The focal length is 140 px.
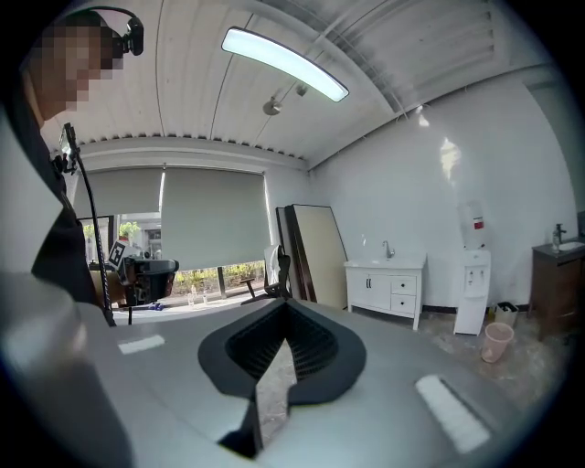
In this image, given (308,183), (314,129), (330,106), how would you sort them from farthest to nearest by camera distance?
(308,183) > (314,129) > (330,106)

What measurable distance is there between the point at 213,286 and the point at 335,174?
2998mm

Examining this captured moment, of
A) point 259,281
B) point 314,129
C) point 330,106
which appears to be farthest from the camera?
point 259,281

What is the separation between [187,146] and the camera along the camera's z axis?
1.627 meters

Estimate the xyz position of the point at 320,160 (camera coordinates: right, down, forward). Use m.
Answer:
(0.611, -1.445, 2.657)

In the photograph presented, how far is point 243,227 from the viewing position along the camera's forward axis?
227.3 centimetres

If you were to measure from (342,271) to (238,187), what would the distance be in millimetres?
2356

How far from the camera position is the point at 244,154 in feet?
7.065

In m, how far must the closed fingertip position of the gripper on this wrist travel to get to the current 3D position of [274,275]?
1.925

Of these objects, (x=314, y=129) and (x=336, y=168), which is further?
(x=336, y=168)

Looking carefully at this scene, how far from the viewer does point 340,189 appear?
8.148 ft

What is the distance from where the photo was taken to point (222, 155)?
202.2 centimetres

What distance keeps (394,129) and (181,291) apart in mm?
4094

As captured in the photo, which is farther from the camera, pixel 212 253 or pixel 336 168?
pixel 336 168

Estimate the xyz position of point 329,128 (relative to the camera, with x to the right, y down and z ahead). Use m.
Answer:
(0.646, -1.703, 1.964)

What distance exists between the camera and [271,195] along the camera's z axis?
8.128ft

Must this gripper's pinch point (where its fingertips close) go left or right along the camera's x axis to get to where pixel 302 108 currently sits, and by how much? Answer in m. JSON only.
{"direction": "right", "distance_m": 0.160}

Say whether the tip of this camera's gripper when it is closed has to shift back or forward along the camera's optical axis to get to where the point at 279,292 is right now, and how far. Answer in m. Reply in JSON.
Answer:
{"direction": "forward", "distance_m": 1.658}

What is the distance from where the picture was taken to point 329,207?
268.1cm

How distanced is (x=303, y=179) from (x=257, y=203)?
1.224 meters

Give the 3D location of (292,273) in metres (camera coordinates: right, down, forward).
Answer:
(0.032, 0.732, 2.226)

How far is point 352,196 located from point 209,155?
2.520 metres

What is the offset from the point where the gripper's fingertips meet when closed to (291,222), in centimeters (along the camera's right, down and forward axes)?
(0.9, -17.4, 217.8)

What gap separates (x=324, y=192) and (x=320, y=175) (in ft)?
1.329

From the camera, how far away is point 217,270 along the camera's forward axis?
6.642ft

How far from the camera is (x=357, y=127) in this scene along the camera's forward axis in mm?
1846

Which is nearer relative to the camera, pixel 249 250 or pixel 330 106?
pixel 330 106
